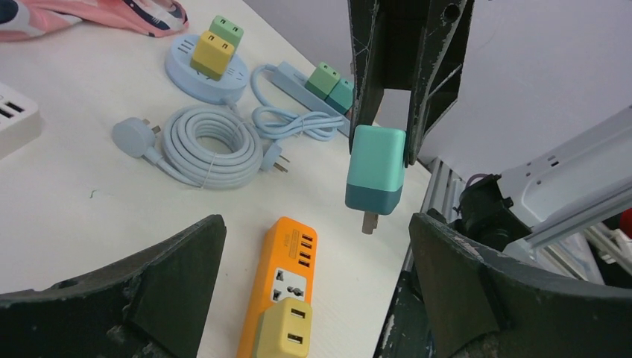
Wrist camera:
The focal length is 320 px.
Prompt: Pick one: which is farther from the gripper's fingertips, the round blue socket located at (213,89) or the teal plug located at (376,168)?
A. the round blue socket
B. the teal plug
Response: A.

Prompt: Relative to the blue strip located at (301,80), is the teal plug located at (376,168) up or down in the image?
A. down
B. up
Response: A.

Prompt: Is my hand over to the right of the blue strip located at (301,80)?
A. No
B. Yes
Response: B.

